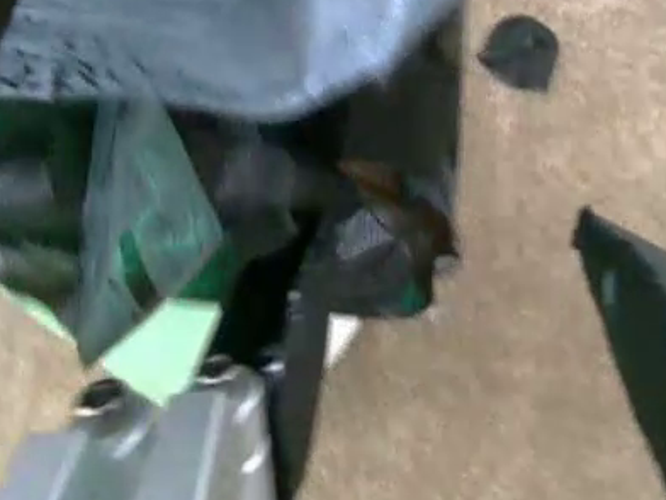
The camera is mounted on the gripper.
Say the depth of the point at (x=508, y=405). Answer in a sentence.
The point at (x=508, y=405) sits about 34.7cm away.

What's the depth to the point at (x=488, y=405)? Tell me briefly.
Maybe 34.8cm.

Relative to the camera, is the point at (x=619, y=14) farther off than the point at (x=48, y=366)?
Yes.

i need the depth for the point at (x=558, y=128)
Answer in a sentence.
It's about 41.7cm away.

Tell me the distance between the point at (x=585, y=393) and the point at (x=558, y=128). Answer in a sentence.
It's about 16.1cm.

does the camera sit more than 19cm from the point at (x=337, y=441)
Yes.

